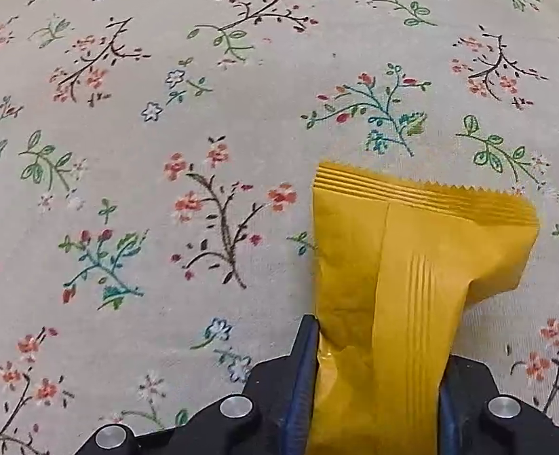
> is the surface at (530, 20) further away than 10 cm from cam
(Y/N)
Y
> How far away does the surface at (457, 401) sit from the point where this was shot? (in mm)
74
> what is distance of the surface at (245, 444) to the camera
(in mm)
71
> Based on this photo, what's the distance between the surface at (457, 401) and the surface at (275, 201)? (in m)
0.099
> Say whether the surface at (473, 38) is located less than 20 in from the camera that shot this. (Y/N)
Y
